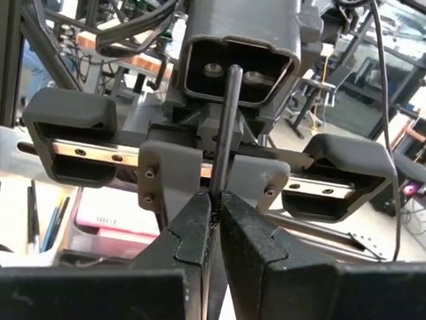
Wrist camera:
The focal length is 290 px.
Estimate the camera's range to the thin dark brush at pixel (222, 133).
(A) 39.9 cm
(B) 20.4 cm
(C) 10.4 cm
(C) 10.4 cm
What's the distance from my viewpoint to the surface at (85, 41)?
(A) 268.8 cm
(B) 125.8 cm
(B) 125.8 cm
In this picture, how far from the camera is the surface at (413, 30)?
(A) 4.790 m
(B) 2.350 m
(A) 4.790 m
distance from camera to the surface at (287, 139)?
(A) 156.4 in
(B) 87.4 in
(A) 156.4 in
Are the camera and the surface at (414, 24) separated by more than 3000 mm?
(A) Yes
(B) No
(A) Yes
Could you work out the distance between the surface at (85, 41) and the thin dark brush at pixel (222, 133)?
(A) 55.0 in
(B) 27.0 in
(A) 55.0 in
